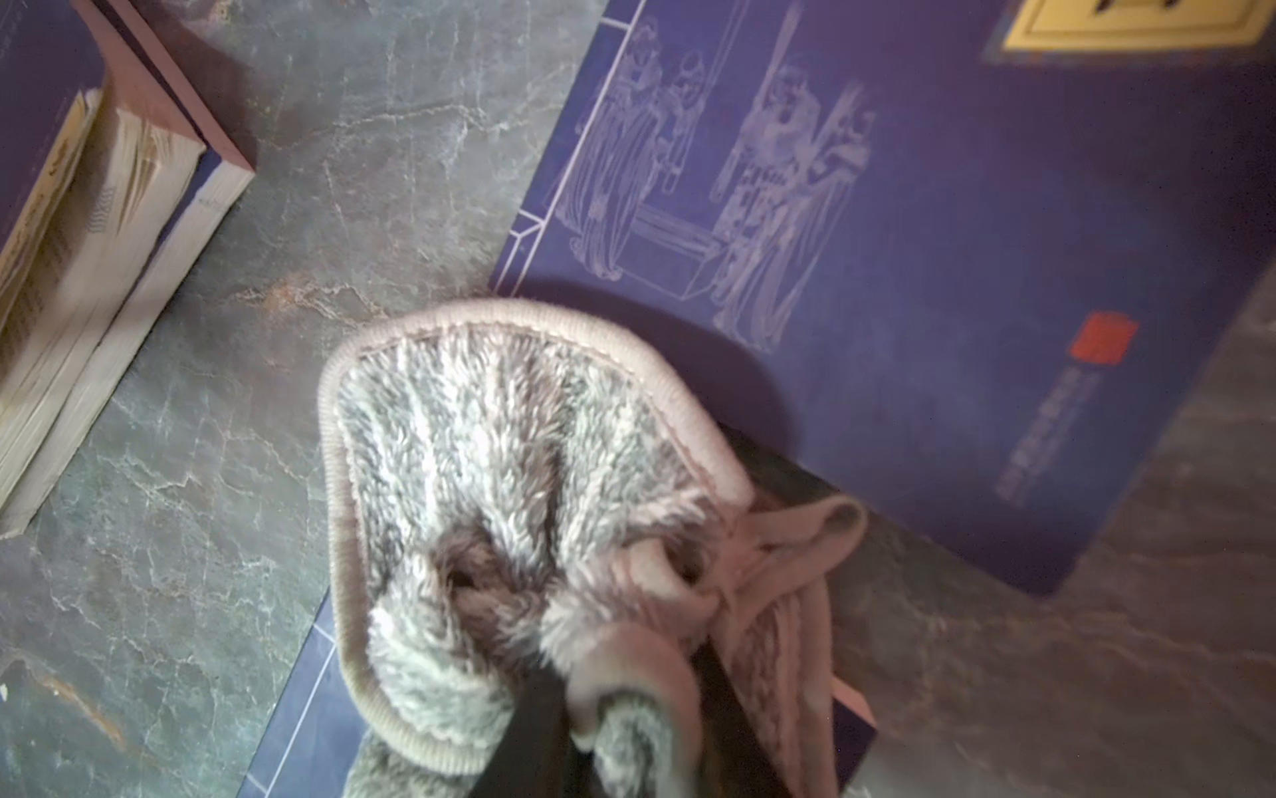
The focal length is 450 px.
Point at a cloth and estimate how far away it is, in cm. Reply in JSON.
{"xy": [542, 525], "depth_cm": 9.7}
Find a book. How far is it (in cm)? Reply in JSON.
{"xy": [928, 220], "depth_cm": 8.4}
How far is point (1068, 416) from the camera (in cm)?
7.3
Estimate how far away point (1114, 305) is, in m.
0.070
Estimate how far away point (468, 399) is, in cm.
10.3
